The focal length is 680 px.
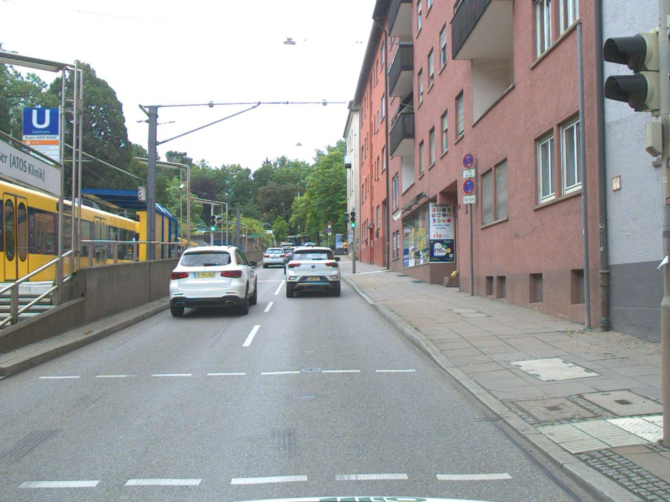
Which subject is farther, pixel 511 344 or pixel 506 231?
pixel 506 231

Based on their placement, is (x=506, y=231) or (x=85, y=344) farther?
(x=506, y=231)

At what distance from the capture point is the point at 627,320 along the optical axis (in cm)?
980

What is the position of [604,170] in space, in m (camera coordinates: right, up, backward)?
(4.09, 1.17, -10.24)

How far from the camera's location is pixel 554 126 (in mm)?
12622

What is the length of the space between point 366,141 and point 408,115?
18.8m

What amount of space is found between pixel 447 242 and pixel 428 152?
3359mm

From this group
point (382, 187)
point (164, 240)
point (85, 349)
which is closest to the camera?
point (85, 349)

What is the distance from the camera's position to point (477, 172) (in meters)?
18.0

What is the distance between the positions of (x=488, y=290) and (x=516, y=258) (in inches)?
97.6

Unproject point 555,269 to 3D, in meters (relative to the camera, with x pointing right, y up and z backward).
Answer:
(4.15, -0.33, -12.72)

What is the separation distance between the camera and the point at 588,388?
23.1 feet

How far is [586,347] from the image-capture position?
366 inches

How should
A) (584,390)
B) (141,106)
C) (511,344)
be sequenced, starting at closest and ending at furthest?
(584,390)
(511,344)
(141,106)

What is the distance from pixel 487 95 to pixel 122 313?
1103 centimetres

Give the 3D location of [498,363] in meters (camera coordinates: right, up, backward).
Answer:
(2.13, -1.39, -8.80)

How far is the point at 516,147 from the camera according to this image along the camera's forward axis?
14.9 m

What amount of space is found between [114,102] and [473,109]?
6300 centimetres

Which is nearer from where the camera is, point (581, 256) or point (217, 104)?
point (581, 256)

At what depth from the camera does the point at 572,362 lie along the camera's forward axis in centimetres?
843

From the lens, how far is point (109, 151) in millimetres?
74966

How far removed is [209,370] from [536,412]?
182 inches

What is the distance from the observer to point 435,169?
24.1 metres
